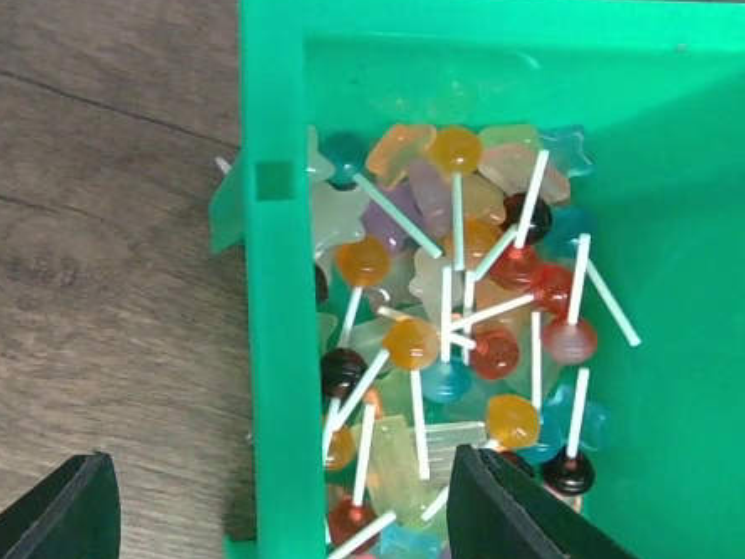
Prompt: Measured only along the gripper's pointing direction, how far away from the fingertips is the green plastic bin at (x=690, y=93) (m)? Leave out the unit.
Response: 0.082

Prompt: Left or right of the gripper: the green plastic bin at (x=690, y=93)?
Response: right

